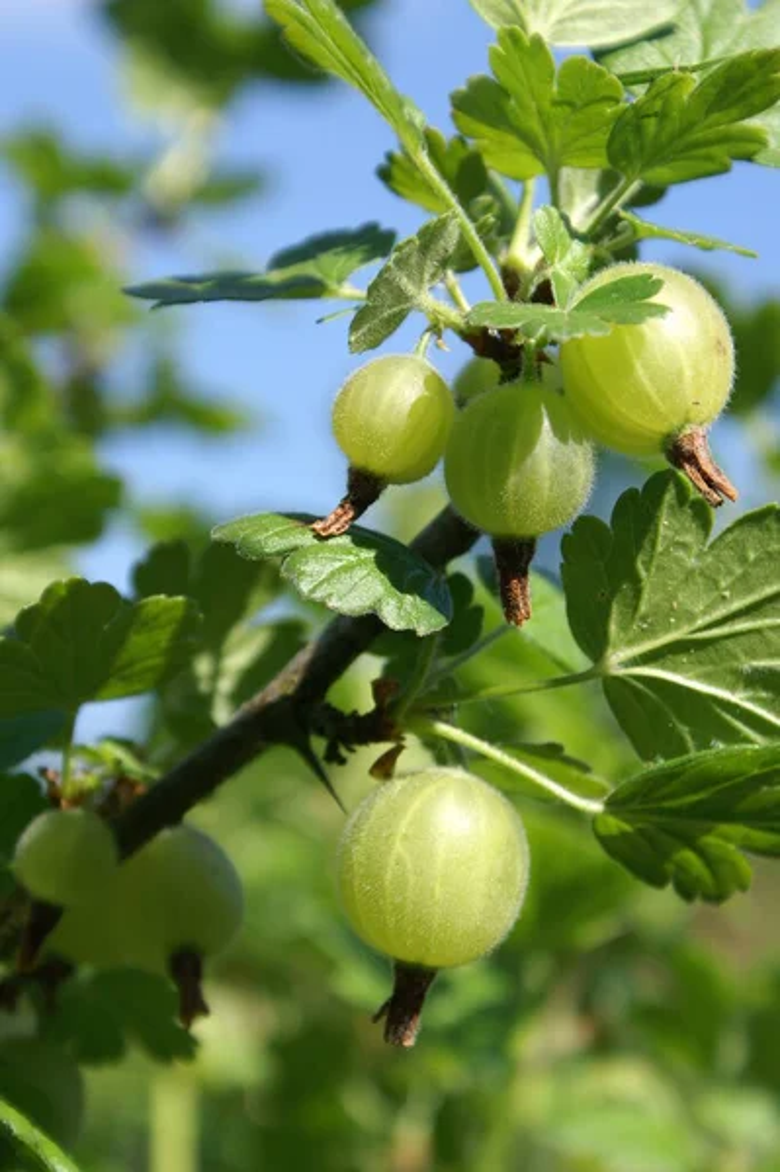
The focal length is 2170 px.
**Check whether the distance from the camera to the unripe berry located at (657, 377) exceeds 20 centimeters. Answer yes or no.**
no

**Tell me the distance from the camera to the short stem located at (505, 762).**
17.6 centimeters

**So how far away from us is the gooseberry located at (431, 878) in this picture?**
16.9 centimeters

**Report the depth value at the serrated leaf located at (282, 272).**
18.9 centimeters

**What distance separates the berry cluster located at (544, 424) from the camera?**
16.8 centimeters

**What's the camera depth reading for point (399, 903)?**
16.8 centimeters

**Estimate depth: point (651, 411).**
16.5 centimeters

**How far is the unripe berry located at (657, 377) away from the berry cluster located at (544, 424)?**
1.0 centimeters

